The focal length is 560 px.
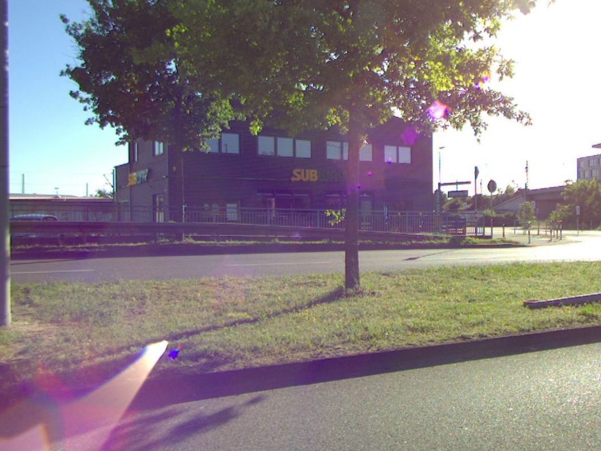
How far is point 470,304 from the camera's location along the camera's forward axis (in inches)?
313

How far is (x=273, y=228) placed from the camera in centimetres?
1876

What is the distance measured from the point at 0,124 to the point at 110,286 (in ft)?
10.1

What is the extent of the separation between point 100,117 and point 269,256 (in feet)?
21.4

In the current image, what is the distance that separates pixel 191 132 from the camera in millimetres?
17931

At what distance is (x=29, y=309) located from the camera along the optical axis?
7.01 m

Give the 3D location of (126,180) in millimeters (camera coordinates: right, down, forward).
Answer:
(-10251, -2593, 33784)

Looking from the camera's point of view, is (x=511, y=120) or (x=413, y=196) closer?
(x=511, y=120)

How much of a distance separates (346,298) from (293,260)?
6.45 m

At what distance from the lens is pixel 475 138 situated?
31.4ft

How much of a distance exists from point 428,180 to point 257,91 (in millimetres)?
30875

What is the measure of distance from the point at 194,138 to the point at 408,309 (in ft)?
39.4

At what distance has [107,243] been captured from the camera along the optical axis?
16.0 meters

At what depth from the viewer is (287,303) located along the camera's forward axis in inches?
303

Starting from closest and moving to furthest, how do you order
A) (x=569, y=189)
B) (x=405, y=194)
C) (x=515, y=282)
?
(x=515, y=282) → (x=405, y=194) → (x=569, y=189)

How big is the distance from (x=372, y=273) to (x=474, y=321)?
14.9 ft

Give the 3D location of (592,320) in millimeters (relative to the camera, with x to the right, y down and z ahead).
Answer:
(3576, 1116, 6796)

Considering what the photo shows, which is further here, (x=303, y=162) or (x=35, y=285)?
(x=303, y=162)

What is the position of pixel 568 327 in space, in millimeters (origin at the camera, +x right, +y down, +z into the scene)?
(3096, 1131, 6415)

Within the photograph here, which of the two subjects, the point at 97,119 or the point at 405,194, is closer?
the point at 97,119

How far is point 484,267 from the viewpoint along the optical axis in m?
12.0

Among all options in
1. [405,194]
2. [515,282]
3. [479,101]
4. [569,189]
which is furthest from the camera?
[569,189]

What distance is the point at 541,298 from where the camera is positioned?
790cm
